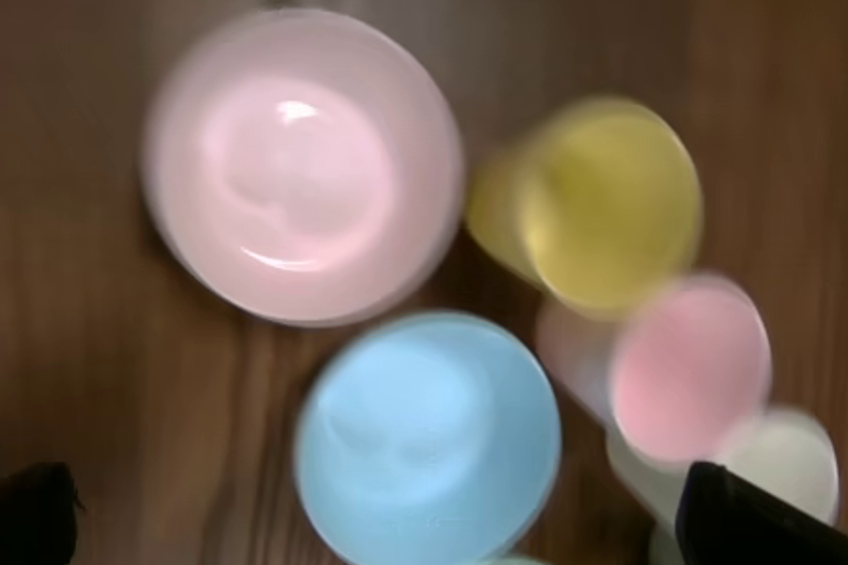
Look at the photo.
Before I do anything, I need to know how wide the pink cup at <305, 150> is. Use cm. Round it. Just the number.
15

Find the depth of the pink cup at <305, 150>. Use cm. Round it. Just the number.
29

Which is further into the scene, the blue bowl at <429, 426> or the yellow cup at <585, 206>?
blue bowl

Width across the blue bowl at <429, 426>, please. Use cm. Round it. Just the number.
12

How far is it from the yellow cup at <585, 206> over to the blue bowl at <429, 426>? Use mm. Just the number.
132

